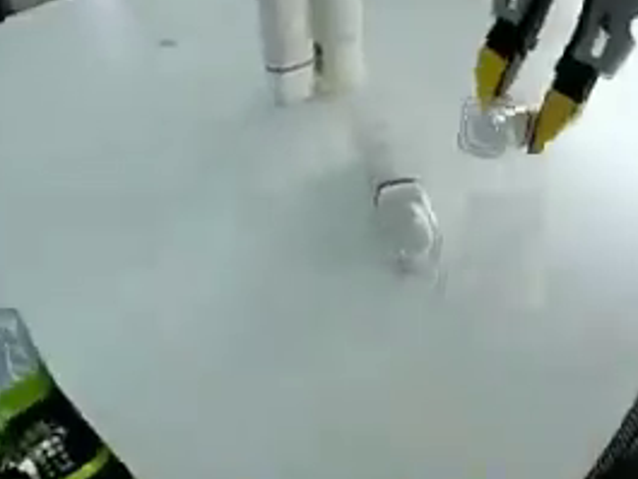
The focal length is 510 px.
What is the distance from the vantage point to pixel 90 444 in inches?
7.86

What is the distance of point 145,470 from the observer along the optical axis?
0.193 m

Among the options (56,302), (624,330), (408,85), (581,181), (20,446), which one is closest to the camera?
(20,446)

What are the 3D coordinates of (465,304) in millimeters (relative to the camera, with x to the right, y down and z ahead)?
(76, 34, 256)

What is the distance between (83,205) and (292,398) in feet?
0.706

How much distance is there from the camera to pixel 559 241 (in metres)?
0.288

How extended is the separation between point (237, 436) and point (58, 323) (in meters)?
0.126

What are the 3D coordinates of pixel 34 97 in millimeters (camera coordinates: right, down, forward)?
(-318, -161, 491)

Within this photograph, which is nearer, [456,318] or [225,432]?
[225,432]

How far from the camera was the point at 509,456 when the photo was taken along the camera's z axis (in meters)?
0.192

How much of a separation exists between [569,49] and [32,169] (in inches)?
16.04

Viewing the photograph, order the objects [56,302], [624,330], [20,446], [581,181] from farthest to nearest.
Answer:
[581,181]
[56,302]
[624,330]
[20,446]

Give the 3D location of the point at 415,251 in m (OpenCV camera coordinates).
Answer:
(0.055, 0.007, 0.286)

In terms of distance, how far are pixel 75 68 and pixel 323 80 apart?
0.323 m

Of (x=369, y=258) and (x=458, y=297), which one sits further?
(x=369, y=258)

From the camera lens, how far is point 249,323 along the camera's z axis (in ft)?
0.826

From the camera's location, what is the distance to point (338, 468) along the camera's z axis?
193mm

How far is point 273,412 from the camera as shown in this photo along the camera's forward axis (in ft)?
0.703

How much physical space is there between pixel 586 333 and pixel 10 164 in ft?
1.487

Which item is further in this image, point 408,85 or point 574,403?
point 408,85

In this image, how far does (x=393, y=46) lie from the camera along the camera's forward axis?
1.710 feet

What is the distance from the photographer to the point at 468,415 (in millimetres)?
208

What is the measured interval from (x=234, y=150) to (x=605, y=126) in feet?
1.058
